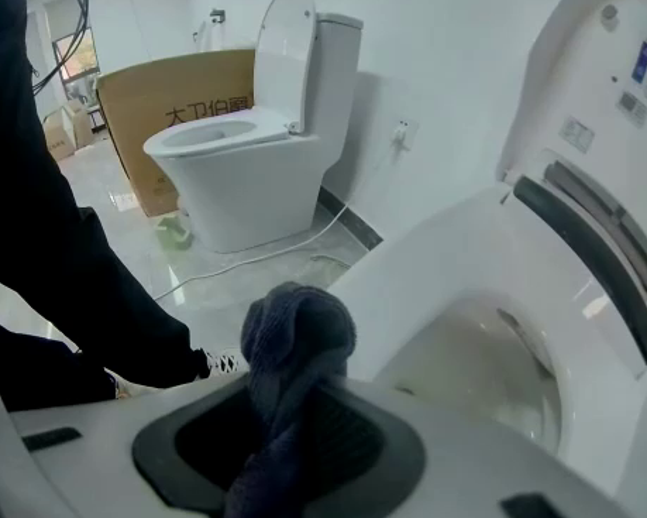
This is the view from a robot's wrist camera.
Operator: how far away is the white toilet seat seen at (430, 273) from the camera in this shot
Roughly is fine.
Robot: 0.19 m
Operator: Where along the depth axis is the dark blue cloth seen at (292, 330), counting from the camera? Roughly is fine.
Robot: 0.09 m
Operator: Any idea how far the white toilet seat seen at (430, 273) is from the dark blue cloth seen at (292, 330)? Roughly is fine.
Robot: 0.15 m
